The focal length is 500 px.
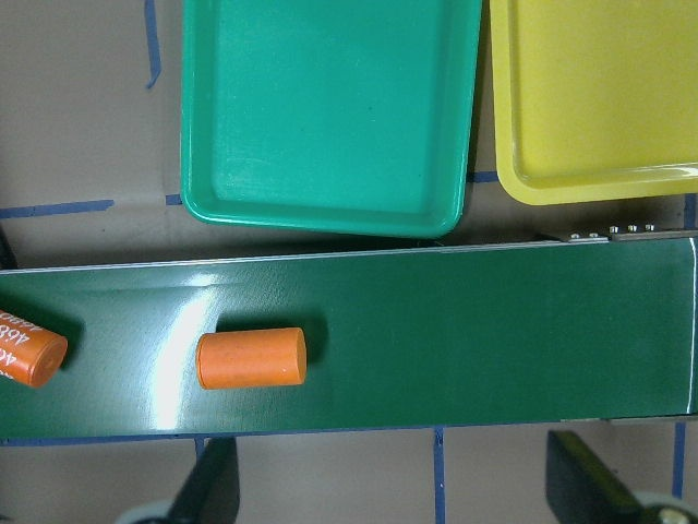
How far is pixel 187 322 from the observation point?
427mm

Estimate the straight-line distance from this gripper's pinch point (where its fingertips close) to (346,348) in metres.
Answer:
0.266

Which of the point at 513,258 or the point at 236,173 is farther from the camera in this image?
the point at 236,173

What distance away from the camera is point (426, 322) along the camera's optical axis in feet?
1.370

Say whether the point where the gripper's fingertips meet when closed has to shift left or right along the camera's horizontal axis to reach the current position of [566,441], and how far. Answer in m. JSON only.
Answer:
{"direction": "right", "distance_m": 0.046}

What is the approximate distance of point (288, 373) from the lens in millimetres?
396

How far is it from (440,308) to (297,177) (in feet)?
0.593

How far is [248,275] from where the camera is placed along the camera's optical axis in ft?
1.375

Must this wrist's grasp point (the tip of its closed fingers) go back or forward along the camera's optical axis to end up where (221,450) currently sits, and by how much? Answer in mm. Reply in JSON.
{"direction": "back", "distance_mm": 26}

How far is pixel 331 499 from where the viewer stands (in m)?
0.526

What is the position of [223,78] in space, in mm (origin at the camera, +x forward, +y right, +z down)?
(462, -121, -165)

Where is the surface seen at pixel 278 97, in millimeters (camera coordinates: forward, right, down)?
(463, -71, -148)

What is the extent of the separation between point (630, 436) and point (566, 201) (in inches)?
9.95

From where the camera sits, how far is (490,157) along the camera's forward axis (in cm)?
46.6

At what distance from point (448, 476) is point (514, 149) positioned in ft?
1.087

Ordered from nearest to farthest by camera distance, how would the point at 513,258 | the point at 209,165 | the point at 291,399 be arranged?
the point at 513,258 < the point at 291,399 < the point at 209,165

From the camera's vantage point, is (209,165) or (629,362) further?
(209,165)

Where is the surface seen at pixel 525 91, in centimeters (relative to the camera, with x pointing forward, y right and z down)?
(45.2, 15.2, -15.0)

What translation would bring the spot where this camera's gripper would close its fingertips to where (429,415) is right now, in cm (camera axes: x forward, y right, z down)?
(26.9, 5.2, 7.3)

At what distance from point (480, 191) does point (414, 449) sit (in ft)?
0.874

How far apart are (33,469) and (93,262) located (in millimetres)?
240

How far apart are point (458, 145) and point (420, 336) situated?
0.559 feet

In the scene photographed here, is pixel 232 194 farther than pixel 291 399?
Yes

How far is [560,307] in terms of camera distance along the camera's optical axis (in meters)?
0.410

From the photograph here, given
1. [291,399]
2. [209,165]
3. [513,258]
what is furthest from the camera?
[209,165]

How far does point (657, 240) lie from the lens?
399mm

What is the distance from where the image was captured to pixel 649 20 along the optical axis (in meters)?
0.437
